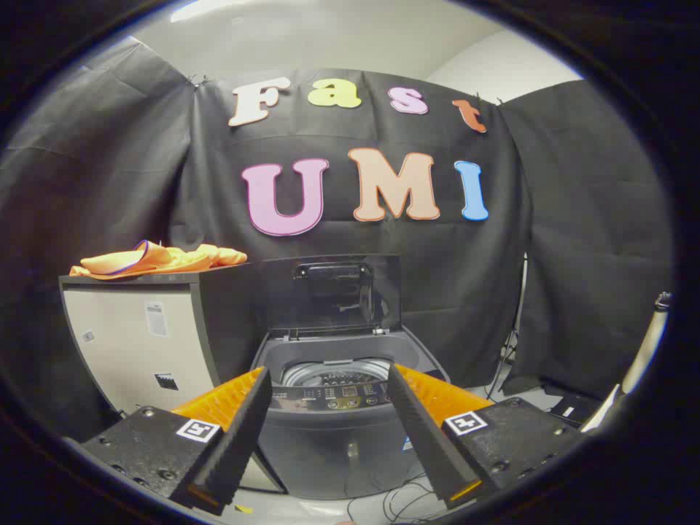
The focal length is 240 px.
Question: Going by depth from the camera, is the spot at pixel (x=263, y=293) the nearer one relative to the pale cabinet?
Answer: no

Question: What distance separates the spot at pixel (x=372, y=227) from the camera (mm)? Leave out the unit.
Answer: 799

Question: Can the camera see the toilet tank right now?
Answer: no

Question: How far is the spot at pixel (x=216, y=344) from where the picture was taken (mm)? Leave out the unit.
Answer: 310

